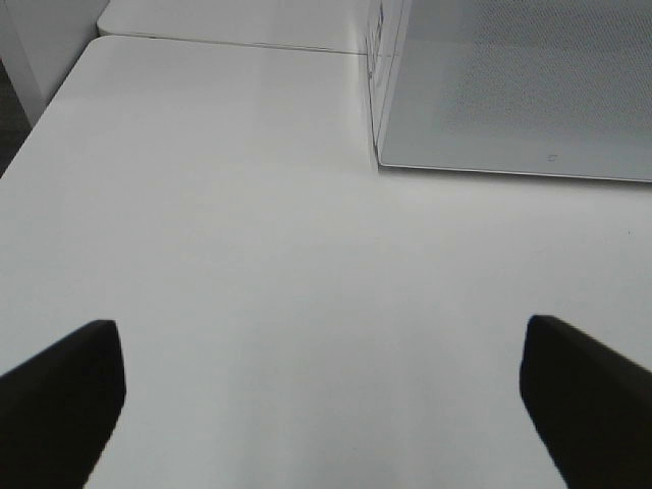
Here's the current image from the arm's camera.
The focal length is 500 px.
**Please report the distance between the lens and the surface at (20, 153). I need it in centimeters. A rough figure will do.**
50 centimeters

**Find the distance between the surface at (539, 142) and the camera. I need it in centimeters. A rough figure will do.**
49 centimeters

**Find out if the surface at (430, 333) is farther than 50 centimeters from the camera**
no

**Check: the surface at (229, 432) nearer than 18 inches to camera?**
yes

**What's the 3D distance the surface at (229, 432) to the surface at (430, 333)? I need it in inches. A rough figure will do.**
6 inches

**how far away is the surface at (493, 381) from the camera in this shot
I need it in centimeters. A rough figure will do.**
36 centimeters

